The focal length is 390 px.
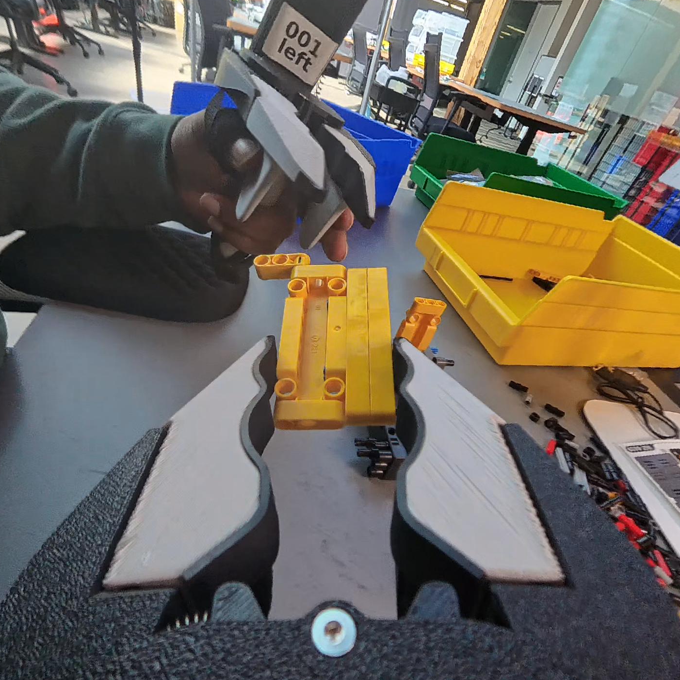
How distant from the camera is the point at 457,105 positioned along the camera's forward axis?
3.354 metres

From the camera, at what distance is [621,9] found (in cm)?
486.2

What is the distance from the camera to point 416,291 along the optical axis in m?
0.457

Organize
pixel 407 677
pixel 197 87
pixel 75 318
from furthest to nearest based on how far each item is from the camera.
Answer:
pixel 197 87 > pixel 75 318 > pixel 407 677

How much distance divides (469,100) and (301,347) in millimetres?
3950

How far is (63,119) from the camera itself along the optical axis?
0.945ft

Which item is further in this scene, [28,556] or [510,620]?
[28,556]

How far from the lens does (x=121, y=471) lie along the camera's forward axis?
0.078 m

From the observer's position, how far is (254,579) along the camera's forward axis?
0.232ft

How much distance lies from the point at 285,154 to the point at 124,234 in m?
0.240

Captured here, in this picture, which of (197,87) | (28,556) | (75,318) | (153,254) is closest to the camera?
(28,556)

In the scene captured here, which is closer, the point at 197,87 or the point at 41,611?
the point at 41,611

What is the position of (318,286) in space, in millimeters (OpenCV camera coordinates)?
(-8, -20, 160)

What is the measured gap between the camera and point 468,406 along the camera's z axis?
99mm

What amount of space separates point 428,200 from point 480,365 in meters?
0.441

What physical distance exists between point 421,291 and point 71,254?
338mm

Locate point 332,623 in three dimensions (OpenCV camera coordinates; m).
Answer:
(-0.001, 0.039, 0.049)

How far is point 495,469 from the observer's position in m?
0.079

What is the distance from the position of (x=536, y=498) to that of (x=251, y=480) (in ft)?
0.183

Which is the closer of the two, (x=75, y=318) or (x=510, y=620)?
(x=510, y=620)

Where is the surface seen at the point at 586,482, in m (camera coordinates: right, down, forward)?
(0.178, 0.103, 0.272)

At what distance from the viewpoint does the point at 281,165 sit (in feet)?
0.592

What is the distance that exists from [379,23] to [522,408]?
2.545 m
